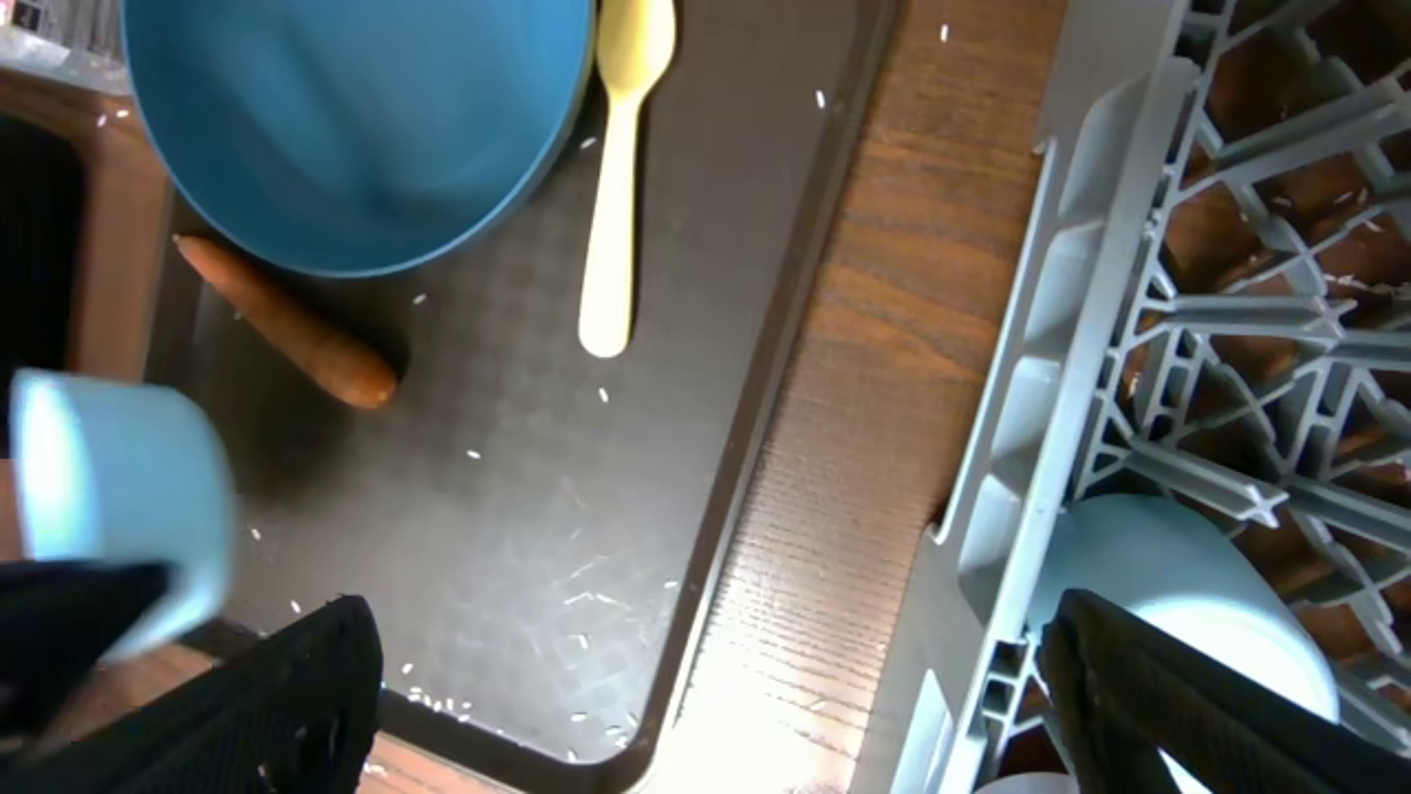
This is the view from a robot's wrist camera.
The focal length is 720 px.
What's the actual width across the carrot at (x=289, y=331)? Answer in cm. 2.5 centimeters wide.
